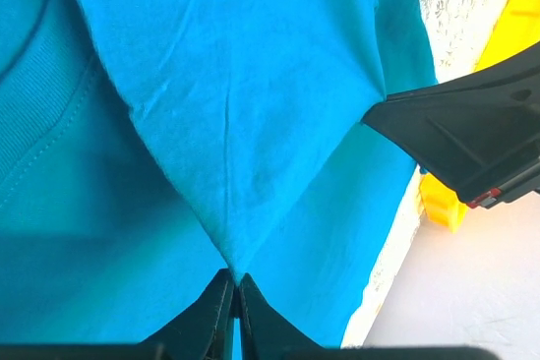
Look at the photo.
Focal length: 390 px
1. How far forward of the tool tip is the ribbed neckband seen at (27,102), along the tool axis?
Around 0.011 metres.
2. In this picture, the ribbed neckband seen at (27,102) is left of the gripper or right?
Left.
